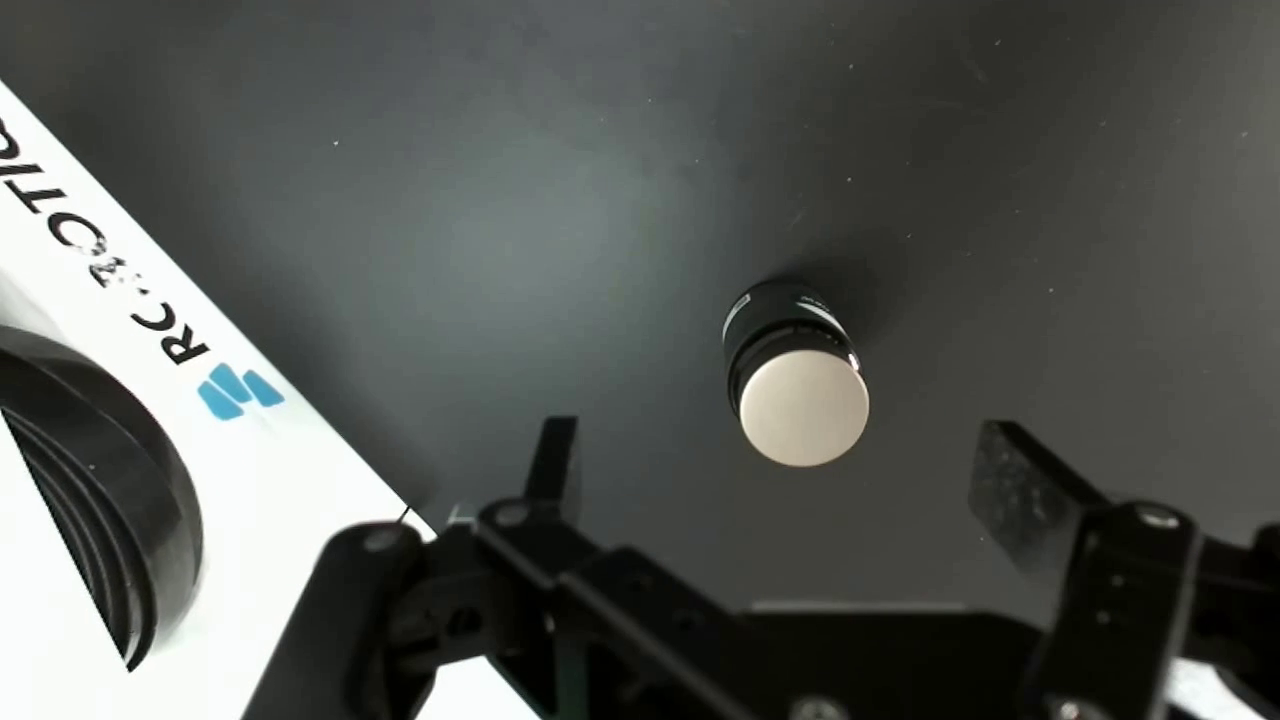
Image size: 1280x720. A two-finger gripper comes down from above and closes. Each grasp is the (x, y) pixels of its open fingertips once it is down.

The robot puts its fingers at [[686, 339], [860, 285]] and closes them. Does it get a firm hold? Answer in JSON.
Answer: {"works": false, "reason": "slips"}

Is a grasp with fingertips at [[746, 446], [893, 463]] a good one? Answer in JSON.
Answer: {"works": false, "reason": "slips"}

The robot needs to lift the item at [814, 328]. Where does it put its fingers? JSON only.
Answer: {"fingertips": [[709, 405], [879, 353]]}

